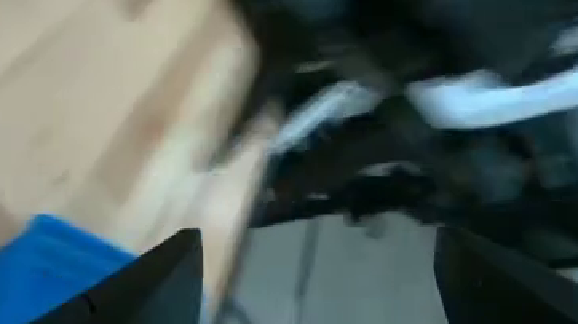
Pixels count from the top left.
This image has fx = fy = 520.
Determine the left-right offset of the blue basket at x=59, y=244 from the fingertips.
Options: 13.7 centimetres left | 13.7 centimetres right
13.7 centimetres left

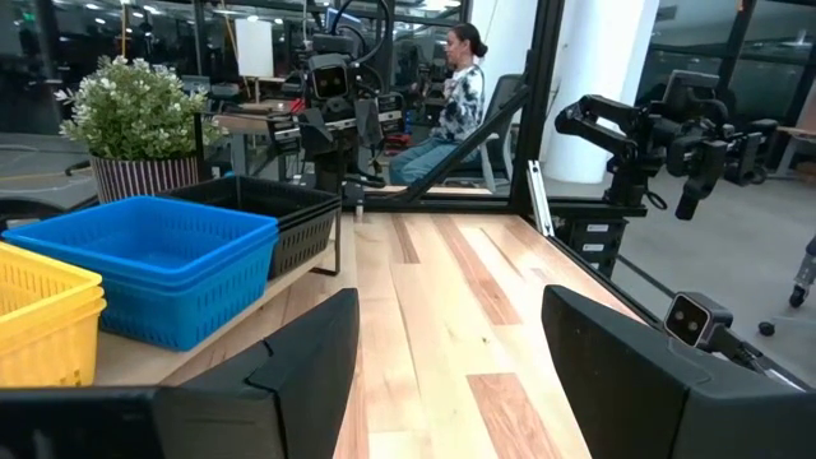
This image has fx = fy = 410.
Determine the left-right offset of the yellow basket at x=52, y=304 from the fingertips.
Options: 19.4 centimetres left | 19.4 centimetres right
19.4 centimetres left

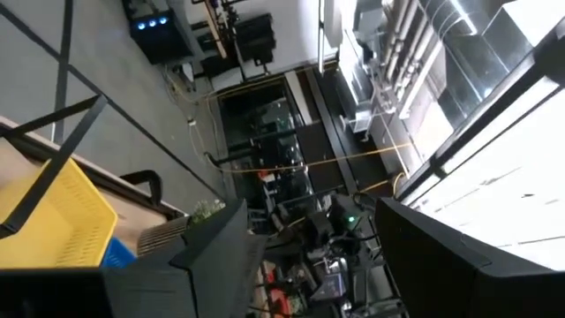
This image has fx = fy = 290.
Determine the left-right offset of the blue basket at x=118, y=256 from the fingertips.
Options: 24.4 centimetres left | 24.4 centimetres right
24.4 centimetres left

